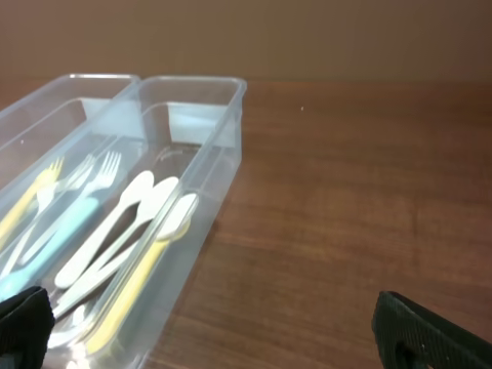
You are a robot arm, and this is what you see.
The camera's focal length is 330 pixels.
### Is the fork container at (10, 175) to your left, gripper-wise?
Yes

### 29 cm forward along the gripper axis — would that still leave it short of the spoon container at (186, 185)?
No

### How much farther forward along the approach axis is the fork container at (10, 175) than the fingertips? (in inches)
Roughly 12 in ahead of the tips.

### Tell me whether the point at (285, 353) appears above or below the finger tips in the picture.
In the picture, the point at (285, 353) is below the finger tips.

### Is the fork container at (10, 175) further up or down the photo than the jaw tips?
In the photo, the fork container at (10, 175) appears further up.

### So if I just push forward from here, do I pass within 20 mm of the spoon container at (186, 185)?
No

